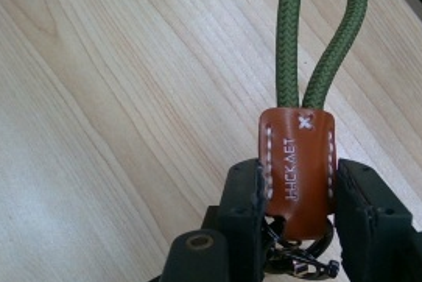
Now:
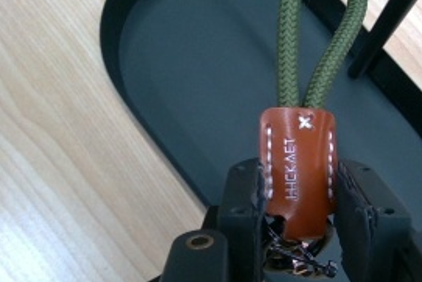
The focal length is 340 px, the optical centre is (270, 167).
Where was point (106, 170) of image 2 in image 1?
out of view
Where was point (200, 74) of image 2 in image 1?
out of view
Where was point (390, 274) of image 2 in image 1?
on the gripper
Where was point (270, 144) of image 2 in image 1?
moved
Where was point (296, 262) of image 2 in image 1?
moved
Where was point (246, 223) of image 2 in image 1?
on the gripper
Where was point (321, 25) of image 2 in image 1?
out of view
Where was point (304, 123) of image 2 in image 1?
moved
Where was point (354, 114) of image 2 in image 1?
out of view
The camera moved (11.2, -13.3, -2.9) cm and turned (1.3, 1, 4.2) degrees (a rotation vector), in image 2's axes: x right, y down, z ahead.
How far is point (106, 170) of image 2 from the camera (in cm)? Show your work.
In image 1: out of view, so can't triangulate
Estimated depth ~ 23.2 cm
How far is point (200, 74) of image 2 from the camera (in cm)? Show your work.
In image 1: out of view, so can't triangulate
Estimated depth ~ 24.6 cm
